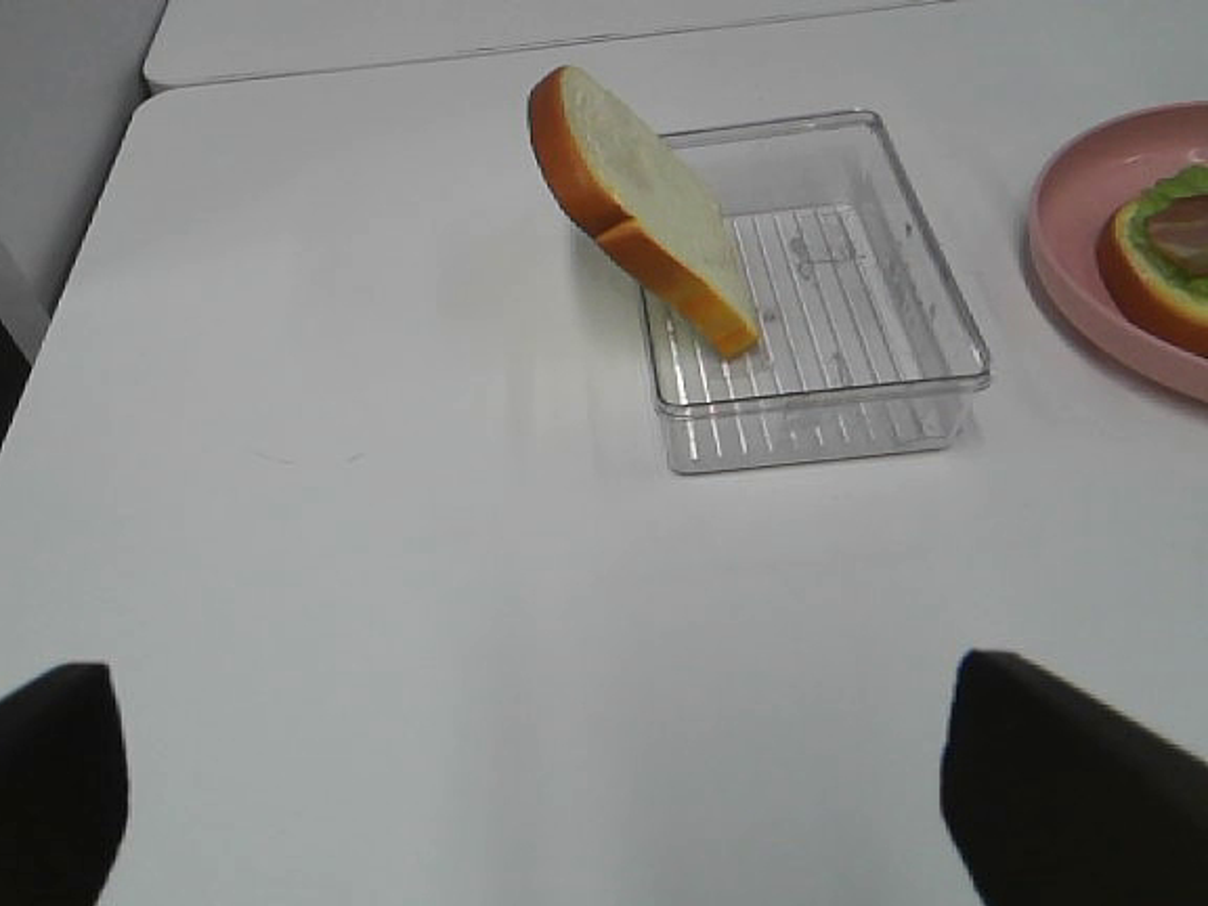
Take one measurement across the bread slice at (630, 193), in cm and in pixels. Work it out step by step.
True size ~ 14.5 cm
Opposite edges: (531, 94), (758, 321)
Apparent size = sqrt((758 - 531)**2 + (321 - 94)**2) = 321 px
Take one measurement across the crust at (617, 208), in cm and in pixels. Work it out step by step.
True size ~ 14.6 cm
Opposite edges: (531, 92), (726, 357)
Apparent size = sqrt((726 - 531)**2 + (357 - 92)**2) = 329 px
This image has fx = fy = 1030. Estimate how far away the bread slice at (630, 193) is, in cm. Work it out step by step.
Depth = focal length * true size / apparent size = 1030 * 14.5 / 321 = 46.5 cm
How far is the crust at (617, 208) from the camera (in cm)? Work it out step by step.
Depth = focal length * true size / apparent size = 1030 * 14.6 / 329 = 45.7 cm
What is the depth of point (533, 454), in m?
0.46
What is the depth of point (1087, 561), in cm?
40.2
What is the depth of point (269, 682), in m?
0.40
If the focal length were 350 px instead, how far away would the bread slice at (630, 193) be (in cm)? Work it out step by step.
Depth = focal length * true size / apparent size = 350 * 14.5 / 321 = 15.8 cm
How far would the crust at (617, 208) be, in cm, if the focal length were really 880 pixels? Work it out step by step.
Depth = focal length * true size / apparent size = 880 * 14.6 / 329 = 39.1 cm
